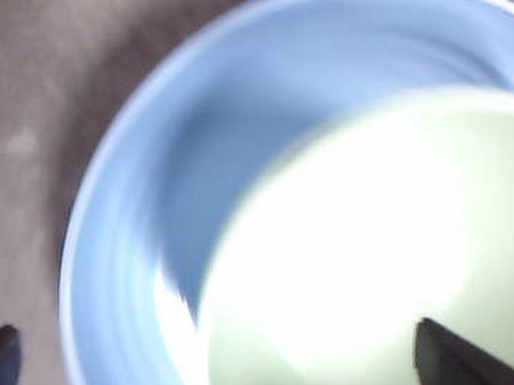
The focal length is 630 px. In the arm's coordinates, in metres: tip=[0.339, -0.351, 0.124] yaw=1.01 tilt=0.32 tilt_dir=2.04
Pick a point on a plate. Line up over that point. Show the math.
Plate: pixel (169, 173)
Where the gripper would land: (178, 252)
Error right in the image ≈ -0.003 m
Error up in the image ≈ 0.026 m
Image right, in the arm's axes = (cos(yaw), sin(yaw)) = (cos(1.01), sin(1.01)) = (0.532, 0.847)
Image up, in the arm's axes = (-sin(yaw), cos(yaw)) = (-0.847, 0.532)
Move = error right · image right + error up · image up = -0.003 · (0.532, 0.847) + 0.026 · (-0.847, 0.532) = (-0.024, 0.011) m
Target = tip + move = (0.339, -0.351) + (-0.024, 0.011) = (0.315, -0.340) m
Distance to move = √((-0.024)² + 0.011²) = 0.026 m
Lined up before the move (within 0.02 m)? 0.026 ≥ 0.02, so no
